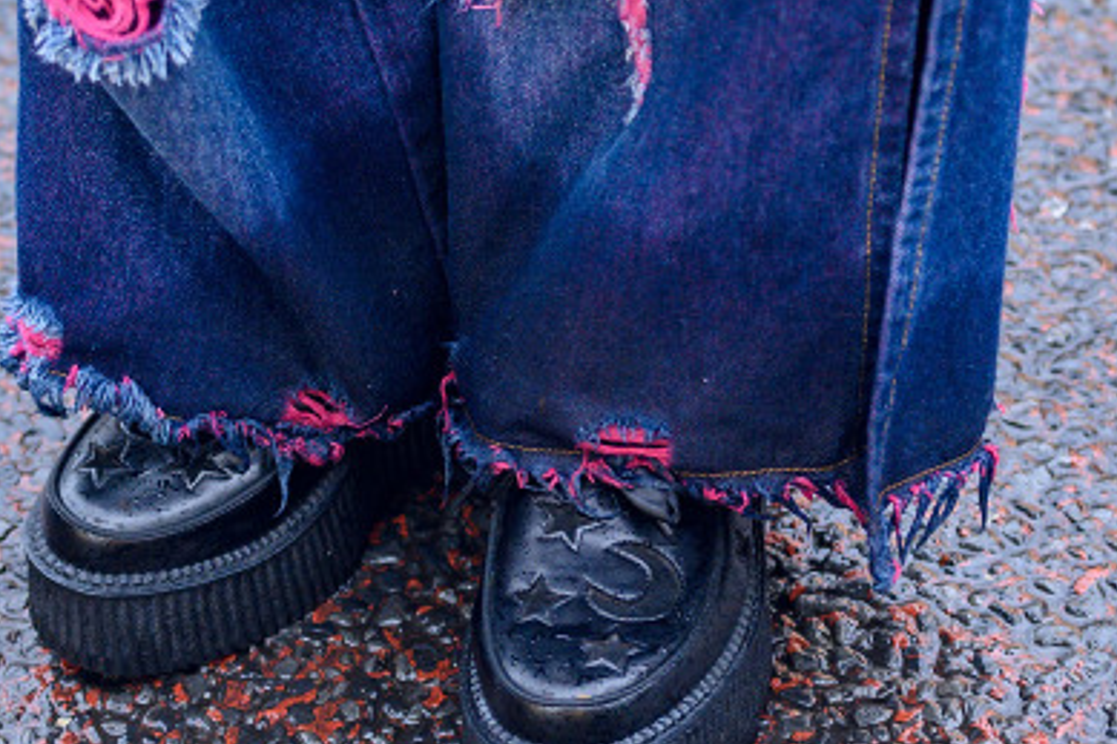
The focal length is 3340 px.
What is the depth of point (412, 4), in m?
1.227
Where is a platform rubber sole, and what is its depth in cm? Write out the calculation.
Location: (228, 581)
Endpoints: (50, 647), (437, 463)
Apparent size = sqrt((437 - 50)**2 + (647 - 463)**2) = 429 px
Actual size ~ 16.3 cm
Depth = focal length * actual size / apparent size = 3340 * 16.3 / 429 = 126.9 cm
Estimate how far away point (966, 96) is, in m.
1.136
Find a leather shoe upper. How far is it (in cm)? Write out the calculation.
Location: (607, 607)
Endpoints: (483, 685), (739, 518)
Apparent size = sqrt((739 - 483)**2 + (685 - 518)**2) = 306 px
Actual size ~ 11.1 cm
Depth = focal length * actual size / apparent size = 3340 * 11.1 / 306 = 121.2 cm
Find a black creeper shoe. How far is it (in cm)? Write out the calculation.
Location: (196, 544)
Endpoints: (30, 587), (432, 466)
Apparent size = sqrt((432 - 30)**2 + (587 - 466)**2) = 420 px
Actual size ~ 15.9 cm
Depth = focal length * actual size / apparent size = 3340 * 15.9 / 420 = 126.4 cm
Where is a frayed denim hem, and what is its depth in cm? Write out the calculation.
Location: (739, 492)
Endpoints: (440, 440), (986, 521)
Apparent size = sqrt((986 - 440)**2 + (521 - 440)**2) = 552 px
Actual size ~ 20.2 cm
Depth = focal length * actual size / apparent size = 3340 * 20.2 / 552 = 122.2 cm
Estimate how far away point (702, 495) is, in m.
1.221
